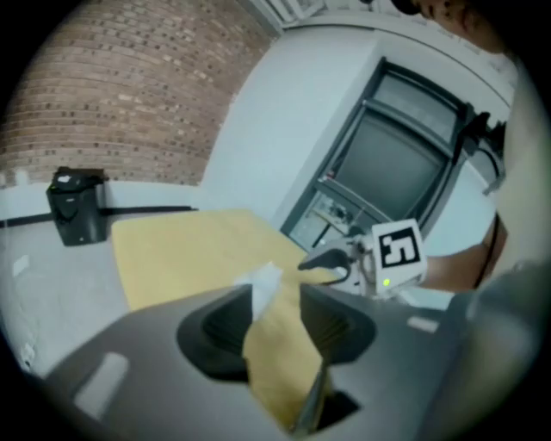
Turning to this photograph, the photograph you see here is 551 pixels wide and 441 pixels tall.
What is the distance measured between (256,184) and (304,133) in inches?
20.19

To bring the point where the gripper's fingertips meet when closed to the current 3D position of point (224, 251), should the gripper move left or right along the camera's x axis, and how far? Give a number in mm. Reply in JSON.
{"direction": "left", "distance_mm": 169}

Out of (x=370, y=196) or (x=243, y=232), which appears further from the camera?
(x=370, y=196)

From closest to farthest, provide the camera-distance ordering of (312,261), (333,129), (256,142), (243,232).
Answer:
(312,261), (243,232), (333,129), (256,142)

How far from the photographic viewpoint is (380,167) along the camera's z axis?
0.86 metres

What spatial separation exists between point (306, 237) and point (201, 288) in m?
1.19

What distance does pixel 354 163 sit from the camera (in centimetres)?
96.7

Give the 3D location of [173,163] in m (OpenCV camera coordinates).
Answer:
(-1.078, -0.605, 1.078)

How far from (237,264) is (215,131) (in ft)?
4.94

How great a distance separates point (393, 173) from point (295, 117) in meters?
0.88

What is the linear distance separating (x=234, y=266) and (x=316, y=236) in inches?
41.95

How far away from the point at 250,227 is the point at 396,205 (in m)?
1.11

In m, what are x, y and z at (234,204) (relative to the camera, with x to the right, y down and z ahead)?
(-0.390, -0.153, 1.156)

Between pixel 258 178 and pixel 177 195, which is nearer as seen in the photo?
pixel 258 178

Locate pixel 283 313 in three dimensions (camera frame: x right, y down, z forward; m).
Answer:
(0.017, 0.236, 0.290)

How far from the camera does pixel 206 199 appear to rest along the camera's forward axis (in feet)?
4.68

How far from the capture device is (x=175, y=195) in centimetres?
126.2

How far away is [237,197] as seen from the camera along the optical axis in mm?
1130

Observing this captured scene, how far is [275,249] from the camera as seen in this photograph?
520 millimetres

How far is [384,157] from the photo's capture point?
82.0 centimetres

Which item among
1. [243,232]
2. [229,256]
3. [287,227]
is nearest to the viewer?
[229,256]

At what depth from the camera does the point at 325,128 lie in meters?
0.69

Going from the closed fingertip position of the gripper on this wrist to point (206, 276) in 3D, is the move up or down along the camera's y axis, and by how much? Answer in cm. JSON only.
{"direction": "down", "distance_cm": 8.1}

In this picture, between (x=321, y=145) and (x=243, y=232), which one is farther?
(x=321, y=145)

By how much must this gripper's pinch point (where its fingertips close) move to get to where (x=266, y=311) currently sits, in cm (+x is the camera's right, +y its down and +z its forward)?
(-3.4, 16.5, 16.7)

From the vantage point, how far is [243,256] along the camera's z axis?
1.309ft

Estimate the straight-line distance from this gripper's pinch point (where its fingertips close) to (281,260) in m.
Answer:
0.38
